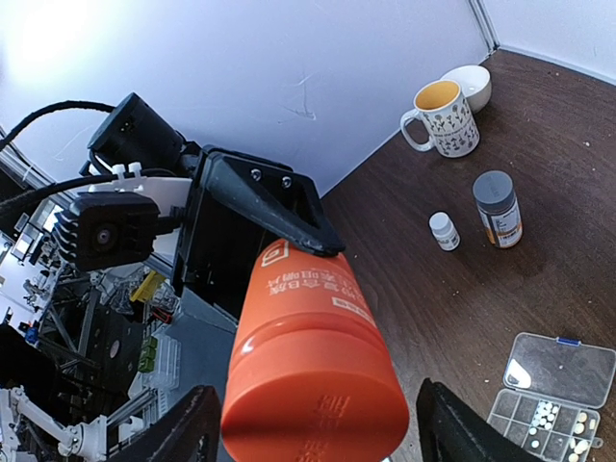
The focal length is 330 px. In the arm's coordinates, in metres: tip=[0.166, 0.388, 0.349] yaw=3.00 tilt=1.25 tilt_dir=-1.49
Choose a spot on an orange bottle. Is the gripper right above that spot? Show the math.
Orange bottle: pixel (315, 395)
Spot straight below the gripper: (317, 403)
Error right in the picture ≈ 0.016 m
Error up in the picture ≈ -0.005 m, ignoring height (the point only appears above the landing spot because of the viewpoint)
Picture right, in the arm's axes = (cos(yaw), sin(yaw)) = (cos(3.00), sin(3.00)) = (-0.990, 0.141)
Picture up, in the arm's axes = (-sin(yaw), cos(yaw)) = (-0.141, -0.990)
Move = error right × picture right + error up × picture up = 0.016 × (-0.990, 0.141) + (-0.005) × (-0.141, -0.990) = (-0.015, 0.007) m
New position = tip + move = (0.166, 0.388) + (-0.015, 0.007) = (0.151, 0.395) m
Length of the move = √((-0.015)² + 0.007²) = 0.017 m
Lined up (within 0.02 m)? 0.017 < 0.02, so yes
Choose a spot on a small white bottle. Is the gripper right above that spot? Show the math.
Small white bottle: pixel (441, 225)
Spot straight below the gripper: (317, 403)
Error right in the picture ≈ 0.032 m
Error up in the picture ≈ 0.274 m
Picture right, in the arm's axes = (cos(yaw), sin(yaw)) = (cos(3.00), sin(3.00)) = (-0.990, 0.141)
Picture up, in the arm's axes = (-sin(yaw), cos(yaw)) = (-0.141, -0.990)
Move = error right × picture right + error up × picture up = 0.032 × (-0.990, 0.141) + 0.274 × (-0.141, -0.990) = (-0.070, -0.267) m
New position = tip + move = (0.166, 0.388) + (-0.070, -0.267) = (0.096, 0.121) m
Length of the move = √((-0.070)² + (-0.267)²) = 0.276 m
Lined up (within 0.02 m)? 0.276 ≥ 0.02, so no
